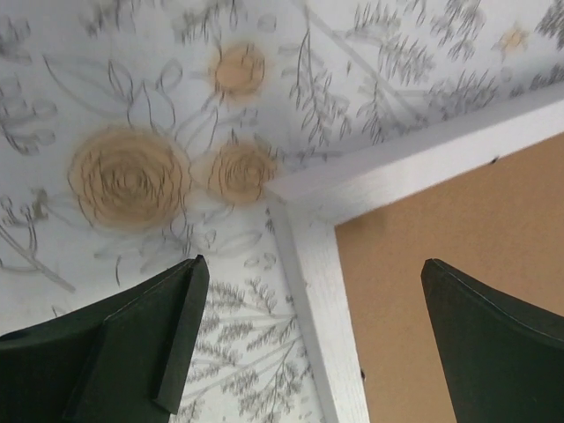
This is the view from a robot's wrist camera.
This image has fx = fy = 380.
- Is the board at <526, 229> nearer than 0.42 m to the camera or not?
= yes
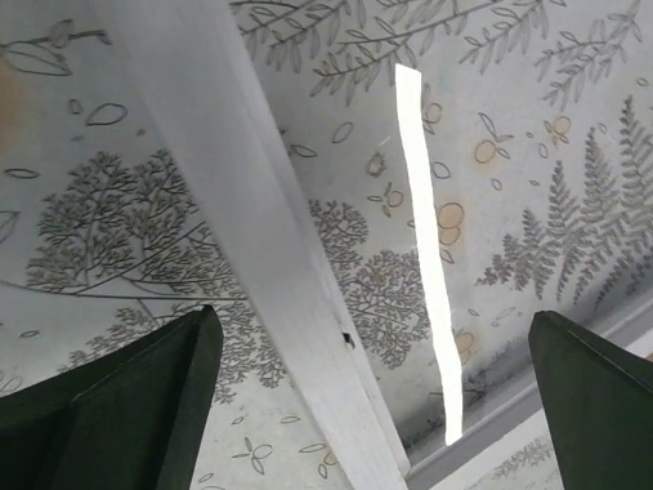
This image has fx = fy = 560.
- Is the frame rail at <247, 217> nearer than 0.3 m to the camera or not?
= yes
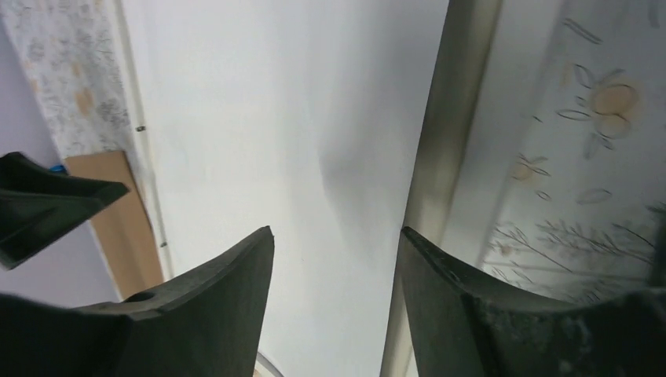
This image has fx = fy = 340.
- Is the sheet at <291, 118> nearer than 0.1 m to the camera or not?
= no
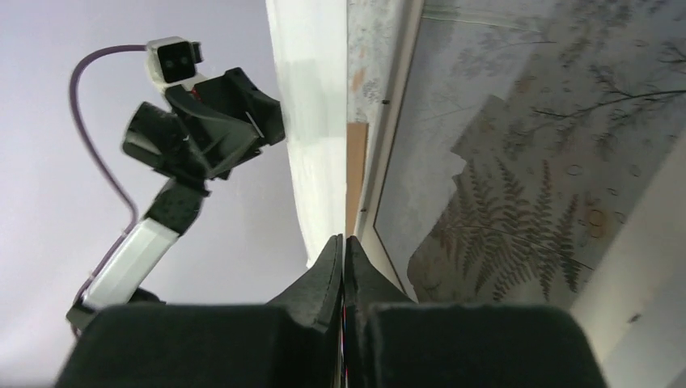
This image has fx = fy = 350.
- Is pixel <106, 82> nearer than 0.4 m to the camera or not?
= no
